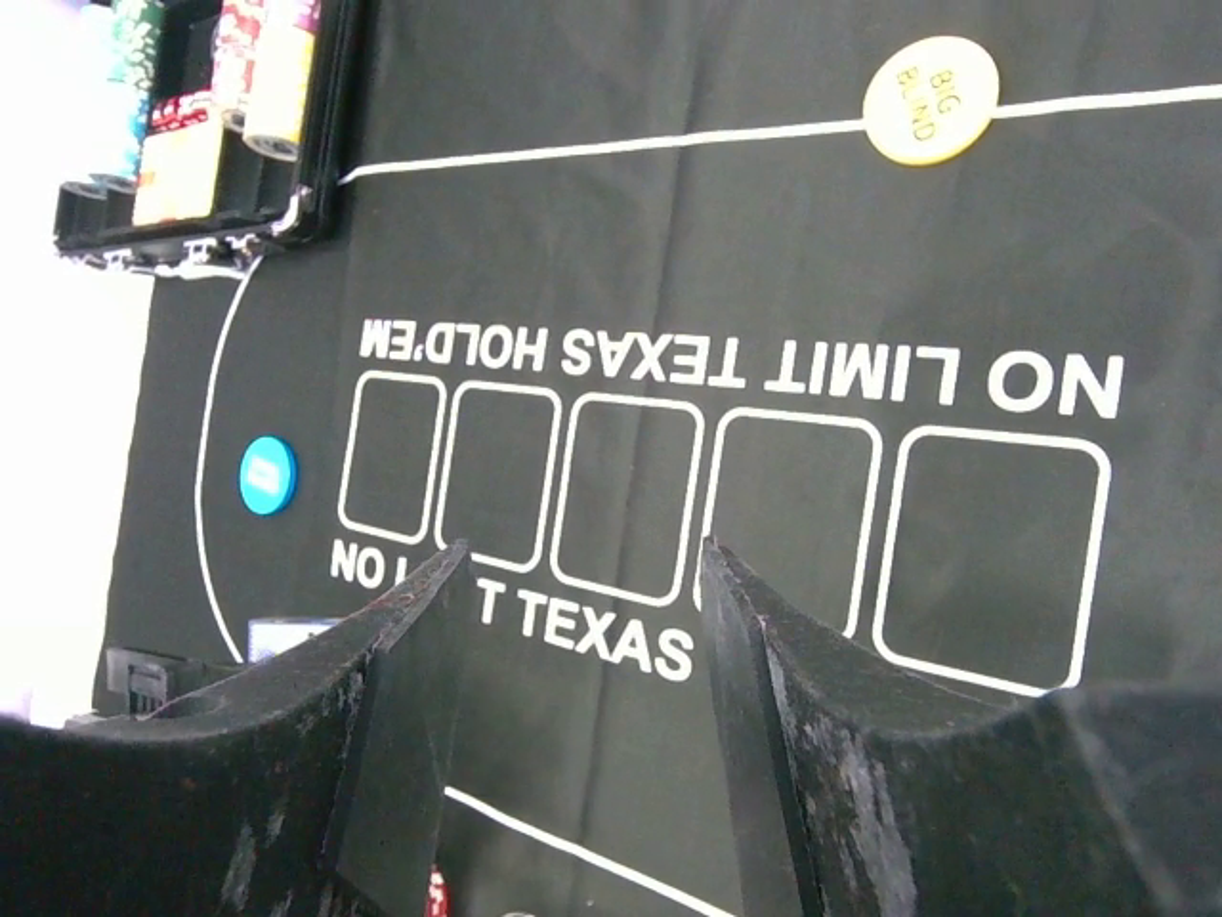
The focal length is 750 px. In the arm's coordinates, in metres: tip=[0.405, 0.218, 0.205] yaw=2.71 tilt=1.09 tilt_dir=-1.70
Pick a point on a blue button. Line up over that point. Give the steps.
Blue button: pixel (270, 467)
Going straight down, the gripper lands at: (828, 561)
Gap right in the picture ~ -0.352 m
Gap up in the picture ~ 0.065 m
Picture right, in the arm's axes = (cos(yaw), sin(yaw)) = (cos(2.71), sin(2.71)) = (-0.908, 0.418)
Picture up, in the arm's axes = (-sin(yaw), cos(yaw)) = (-0.418, -0.908)
Move = gap right * picture right + gap up * picture up = -0.352 * (-0.908, 0.418) + 0.065 * (-0.418, -0.908) = (0.292, -0.206) m
New position = tip + move = (0.405, 0.218) + (0.292, -0.206) = (0.697, 0.012) m
Distance to move = sqrt(0.292**2 + (-0.206)**2) = 0.357 m
Lined up already (within 0.02 m)? 0.357 >= 0.02, so no
